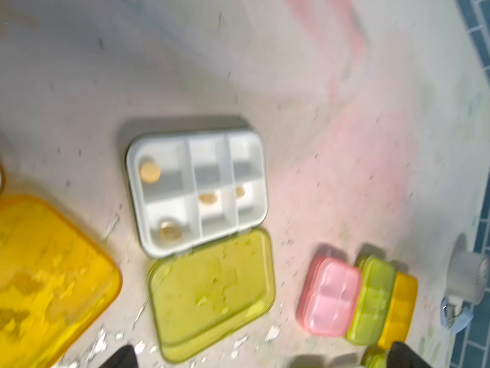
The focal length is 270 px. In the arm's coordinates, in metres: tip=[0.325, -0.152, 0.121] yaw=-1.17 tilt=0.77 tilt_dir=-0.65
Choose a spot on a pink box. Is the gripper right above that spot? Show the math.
Pink box: pixel (333, 281)
Going straight down, the gripper lands at: (158, 262)
Gap right in the picture ~ 0.163 m
Gap up in the picture ~ -0.051 m
Picture right, in the arm's axes = (cos(yaw), sin(yaw)) = (cos(-1.17), sin(-1.17)) = (0.390, -0.921)
Picture up, in the arm's axes = (-sin(yaw), cos(yaw)) = (0.921, 0.390)
Move = gap right * picture right + gap up * picture up = 0.163 * (0.390, -0.921) + (-0.051) * (0.921, 0.390) = (0.017, -0.170) m
Target = tip + move = (0.325, -0.152) + (0.017, -0.170) = (0.342, -0.322) m
Length of the move = sqrt(0.017**2 + (-0.170)**2) = 0.171 m
Lined up (within 0.02 m)? 0.171 >= 0.02, so no
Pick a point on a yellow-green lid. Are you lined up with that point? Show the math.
Yellow-green lid: pixel (378, 273)
Going straight down, the gripper lands at: (158, 262)
Gap right in the picture ~ 0.247 m
Gap up in the picture ~ -0.062 m
Picture right, in the arm's axes = (cos(yaw), sin(yaw)) = (cos(-1.17), sin(-1.17)) = (0.390, -0.921)
Picture up, in the arm's axes = (-sin(yaw), cos(yaw)) = (0.921, 0.390)
Move = gap right * picture right + gap up * picture up = 0.247 * (0.390, -0.921) + (-0.062) * (0.921, 0.390) = (0.039, -0.252) m
Target = tip + move = (0.325, -0.152) + (0.039, -0.252) = (0.364, -0.404) m
Length of the move = sqrt(0.039**2 + (-0.252)**2) = 0.255 m
Lined up (within 0.02 m)? 0.255 >= 0.02, so no
